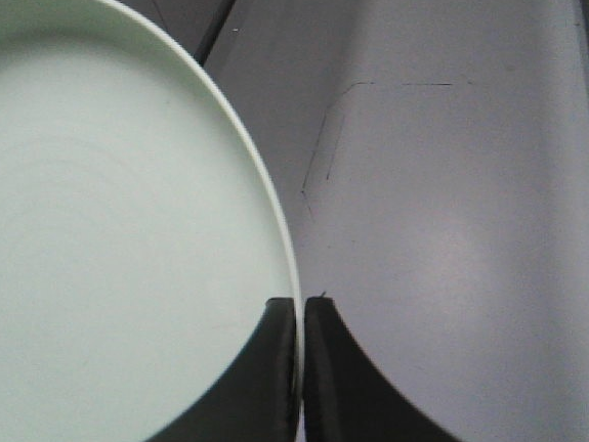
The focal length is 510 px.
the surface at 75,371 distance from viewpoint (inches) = 6.2
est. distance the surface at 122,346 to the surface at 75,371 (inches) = 0.8
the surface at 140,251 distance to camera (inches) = 5.9
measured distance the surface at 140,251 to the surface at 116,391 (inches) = 1.7
